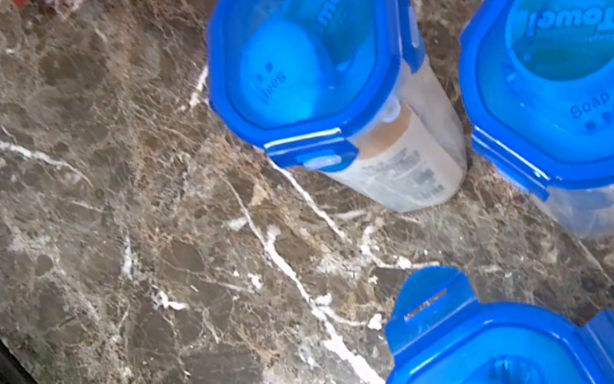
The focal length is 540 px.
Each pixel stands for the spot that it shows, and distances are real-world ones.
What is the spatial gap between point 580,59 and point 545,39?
0.015m

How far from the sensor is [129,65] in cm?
49.6

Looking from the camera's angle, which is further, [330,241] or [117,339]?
[117,339]

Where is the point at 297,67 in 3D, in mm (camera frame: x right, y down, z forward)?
(-1, -45, 227)

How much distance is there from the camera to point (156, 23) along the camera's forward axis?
49.2 cm

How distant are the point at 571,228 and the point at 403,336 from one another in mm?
156

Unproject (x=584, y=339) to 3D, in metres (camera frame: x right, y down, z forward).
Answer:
(0.085, 0.043, 0.149)

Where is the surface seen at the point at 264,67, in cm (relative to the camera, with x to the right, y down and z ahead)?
(-1.3, -4.6, 23.7)

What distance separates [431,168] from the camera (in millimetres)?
287

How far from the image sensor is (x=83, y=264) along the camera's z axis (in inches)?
18.62

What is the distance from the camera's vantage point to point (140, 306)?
43.8 cm

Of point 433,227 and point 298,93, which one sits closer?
point 298,93

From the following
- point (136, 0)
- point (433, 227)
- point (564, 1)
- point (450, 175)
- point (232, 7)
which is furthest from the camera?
point (136, 0)

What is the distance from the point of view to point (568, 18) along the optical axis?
0.176m

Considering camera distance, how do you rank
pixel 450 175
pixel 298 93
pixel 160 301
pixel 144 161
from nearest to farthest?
pixel 298 93 < pixel 450 175 < pixel 160 301 < pixel 144 161

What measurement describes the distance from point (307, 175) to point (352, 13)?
173mm

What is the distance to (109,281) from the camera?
45.7 cm

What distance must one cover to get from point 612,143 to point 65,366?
42.5 cm

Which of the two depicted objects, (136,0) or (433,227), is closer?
(433,227)

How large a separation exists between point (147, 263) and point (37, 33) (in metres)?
0.225

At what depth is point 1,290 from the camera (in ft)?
1.668

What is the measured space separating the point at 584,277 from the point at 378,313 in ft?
0.431

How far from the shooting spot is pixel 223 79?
0.244 meters
